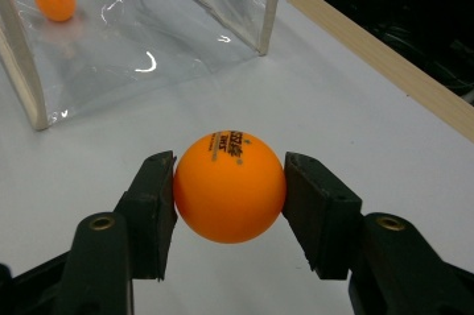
1. Can you estimate how wide the orange ball at (x=230, y=178) actually is?
0.034 m or so.
2. Depth reading at the orange ball at (x=230, y=178)?
About 0.077 m from the camera.
